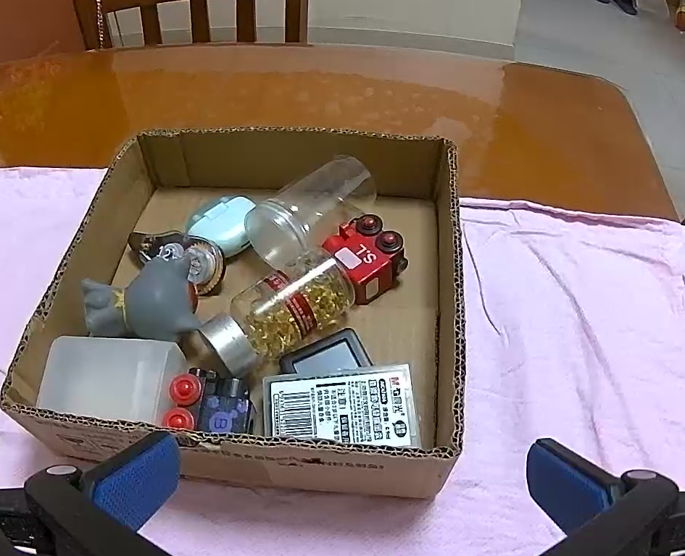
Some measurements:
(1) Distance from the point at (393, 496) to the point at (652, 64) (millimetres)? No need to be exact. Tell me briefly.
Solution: approx 2691 mm
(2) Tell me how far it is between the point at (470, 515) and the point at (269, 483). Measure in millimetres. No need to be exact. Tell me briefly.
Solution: Approximately 120 mm.
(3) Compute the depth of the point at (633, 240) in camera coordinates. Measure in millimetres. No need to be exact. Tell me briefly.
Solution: Roughly 418 mm from the viewpoint.
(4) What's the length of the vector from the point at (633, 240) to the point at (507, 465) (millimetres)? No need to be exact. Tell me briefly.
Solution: Somewhere around 238 mm.
